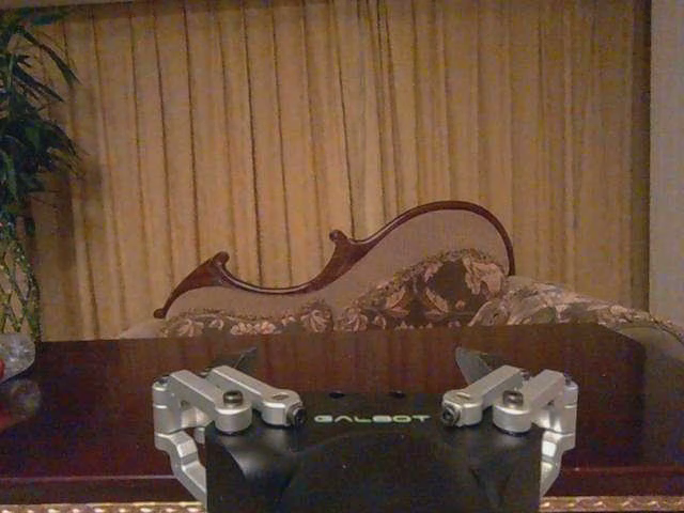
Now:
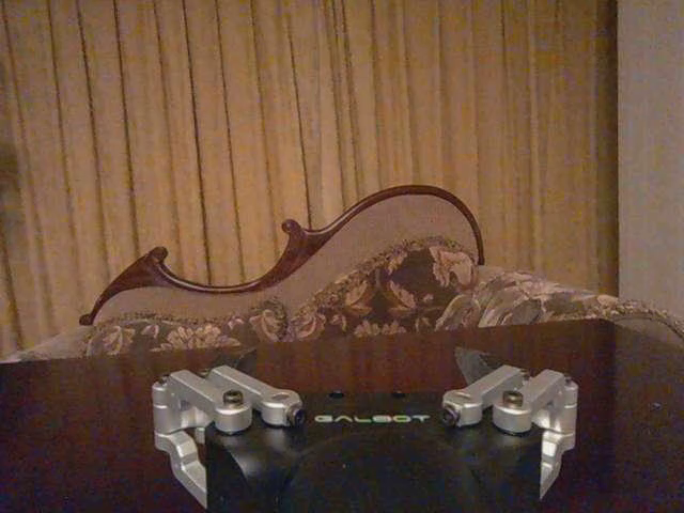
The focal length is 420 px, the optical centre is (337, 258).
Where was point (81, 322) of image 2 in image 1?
[155, 315]
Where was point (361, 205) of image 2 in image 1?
[401, 219]
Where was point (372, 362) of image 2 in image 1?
[410, 347]
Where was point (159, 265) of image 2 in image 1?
[222, 268]
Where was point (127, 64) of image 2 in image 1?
[195, 90]
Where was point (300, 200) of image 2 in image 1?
[345, 212]
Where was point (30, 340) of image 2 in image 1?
[107, 330]
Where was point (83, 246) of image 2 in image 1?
[153, 249]
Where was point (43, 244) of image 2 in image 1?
[119, 246]
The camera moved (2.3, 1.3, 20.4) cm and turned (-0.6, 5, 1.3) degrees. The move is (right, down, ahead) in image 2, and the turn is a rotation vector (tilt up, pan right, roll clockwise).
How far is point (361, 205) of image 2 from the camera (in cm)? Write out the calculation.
In image 1: (401, 219)
Lens distortion: small
With the camera's turn undone = (401, 219) rotated by (0.6, -5, -1.3) degrees = (363, 214)
Shift in y = 214 − 205 = 9 px, too small to triangulate
Estimated depth ≈ 176.8 cm
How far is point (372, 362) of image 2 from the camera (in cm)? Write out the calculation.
In image 1: (410, 347)
Lens distortion: small
With the camera's turn undone = (410, 347) rotated by (0.6, -5, -1.3) degrees = (375, 340)
Shift in y = 340 − 362 = -22 px
Pixels from centre = 340 − 258 = 82 px
Depth = (focal length × move down − pixels from centre × move ahead) ÷ shift = (420 × 1.3 − 82 × 20.4) ÷ (-22) = (546 − 1672.8) ÷ (-22) = -1126.8 ÷ (-22) = 51.2 cm
